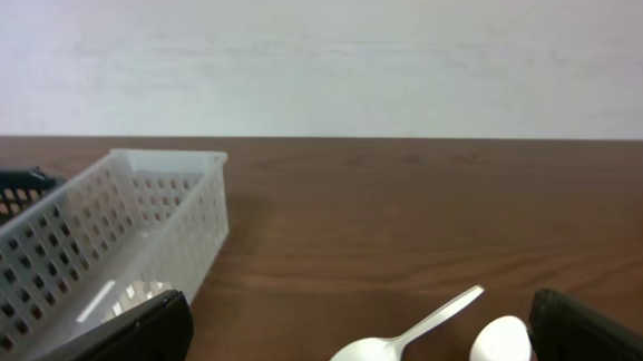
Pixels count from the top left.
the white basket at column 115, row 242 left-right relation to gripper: left
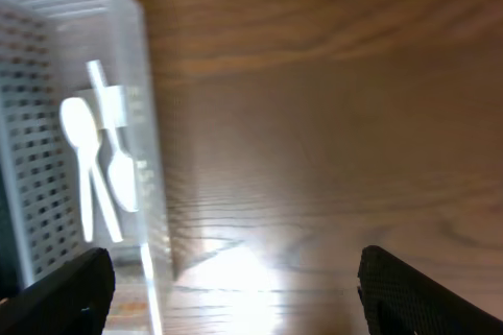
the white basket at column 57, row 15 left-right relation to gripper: left
